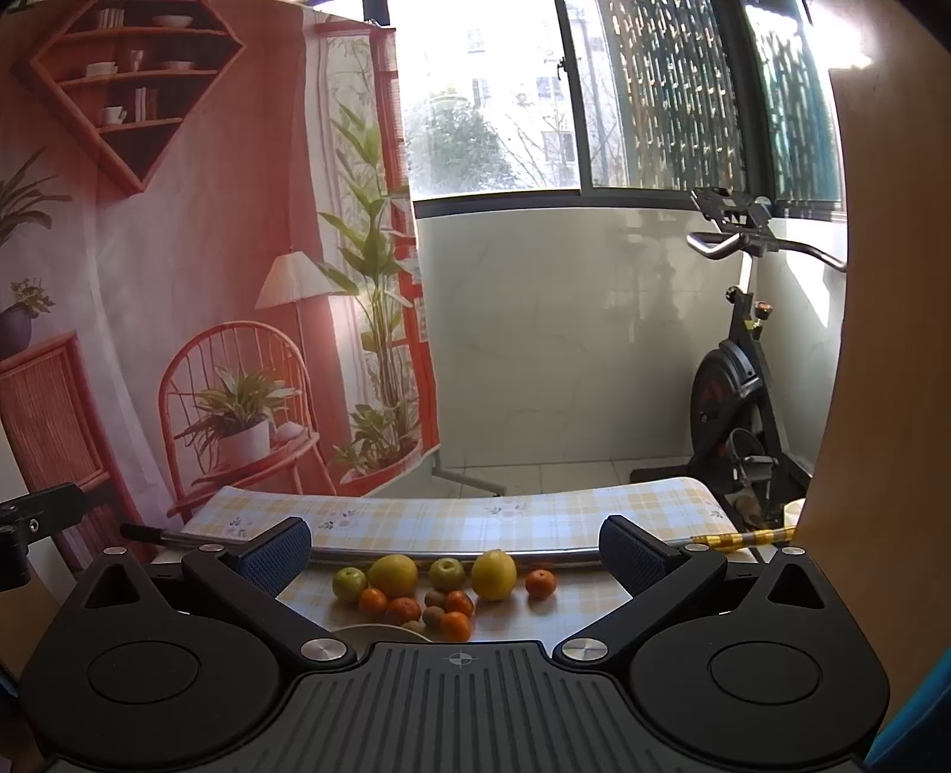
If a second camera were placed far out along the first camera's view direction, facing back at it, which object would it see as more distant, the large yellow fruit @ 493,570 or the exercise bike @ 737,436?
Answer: The large yellow fruit.
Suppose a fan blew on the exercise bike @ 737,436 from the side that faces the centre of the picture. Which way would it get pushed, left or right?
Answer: Right.
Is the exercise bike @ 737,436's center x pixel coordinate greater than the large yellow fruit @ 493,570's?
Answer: Yes.
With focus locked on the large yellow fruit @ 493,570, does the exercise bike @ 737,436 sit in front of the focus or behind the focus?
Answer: Behind the focus.
